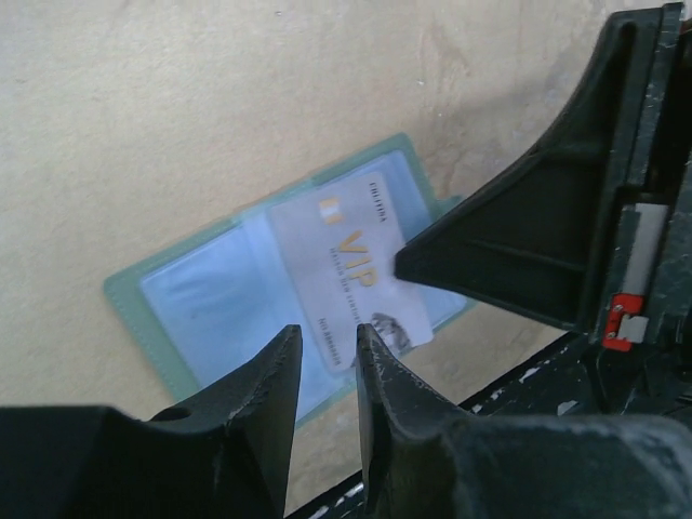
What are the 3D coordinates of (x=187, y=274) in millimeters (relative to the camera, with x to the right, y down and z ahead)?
(-71, 5, 181)

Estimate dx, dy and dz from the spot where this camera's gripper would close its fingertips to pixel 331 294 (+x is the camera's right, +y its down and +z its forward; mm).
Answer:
(-2, -10, 56)

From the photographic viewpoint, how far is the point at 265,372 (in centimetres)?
9.6

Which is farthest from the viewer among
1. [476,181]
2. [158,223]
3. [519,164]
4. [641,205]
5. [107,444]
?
[476,181]

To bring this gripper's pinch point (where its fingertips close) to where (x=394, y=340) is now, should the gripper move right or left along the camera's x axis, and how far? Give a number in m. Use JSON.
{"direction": "right", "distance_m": 0.030}

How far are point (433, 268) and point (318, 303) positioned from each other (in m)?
0.058

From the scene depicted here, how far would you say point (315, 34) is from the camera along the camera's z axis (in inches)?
7.93

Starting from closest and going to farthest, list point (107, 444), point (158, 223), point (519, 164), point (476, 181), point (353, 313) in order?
1. point (107, 444)
2. point (519, 164)
3. point (158, 223)
4. point (353, 313)
5. point (476, 181)

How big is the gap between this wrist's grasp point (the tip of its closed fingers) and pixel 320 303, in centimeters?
5.4

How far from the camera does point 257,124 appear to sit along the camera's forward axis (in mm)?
192

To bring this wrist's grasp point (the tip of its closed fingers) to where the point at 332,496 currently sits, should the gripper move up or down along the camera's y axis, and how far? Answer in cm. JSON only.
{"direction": "down", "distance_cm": 9.4}

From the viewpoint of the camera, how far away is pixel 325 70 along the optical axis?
20.4cm

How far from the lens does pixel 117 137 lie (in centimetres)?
17.0

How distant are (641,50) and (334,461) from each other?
0.207 metres

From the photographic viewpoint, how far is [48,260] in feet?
0.531

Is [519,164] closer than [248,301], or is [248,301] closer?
[519,164]

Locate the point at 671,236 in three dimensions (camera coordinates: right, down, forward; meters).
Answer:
(0.090, -0.008, 0.117)

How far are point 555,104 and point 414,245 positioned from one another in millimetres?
161

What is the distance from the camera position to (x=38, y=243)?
16.0 cm

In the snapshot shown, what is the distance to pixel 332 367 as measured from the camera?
20.7 cm

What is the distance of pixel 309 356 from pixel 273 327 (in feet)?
0.077

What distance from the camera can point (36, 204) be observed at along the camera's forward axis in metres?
0.160

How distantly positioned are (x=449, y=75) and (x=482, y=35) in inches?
1.40

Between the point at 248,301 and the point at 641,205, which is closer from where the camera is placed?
the point at 641,205

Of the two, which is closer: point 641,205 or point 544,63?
point 641,205

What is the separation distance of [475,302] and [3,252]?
223 millimetres

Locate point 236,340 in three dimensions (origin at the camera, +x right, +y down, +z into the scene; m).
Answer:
(-0.052, 0.035, 0.190)
